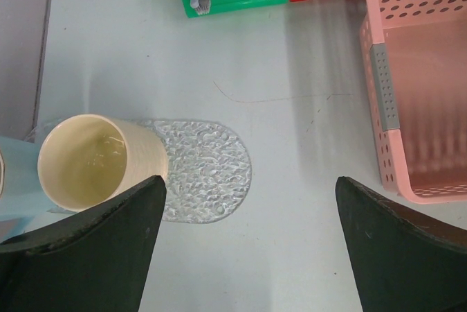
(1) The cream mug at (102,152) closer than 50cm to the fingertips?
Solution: yep
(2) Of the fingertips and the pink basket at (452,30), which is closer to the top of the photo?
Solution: the pink basket at (452,30)
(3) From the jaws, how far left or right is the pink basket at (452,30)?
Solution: 23.6cm to the right
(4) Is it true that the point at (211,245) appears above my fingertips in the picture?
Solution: nope
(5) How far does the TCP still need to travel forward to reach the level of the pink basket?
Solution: 24.2cm
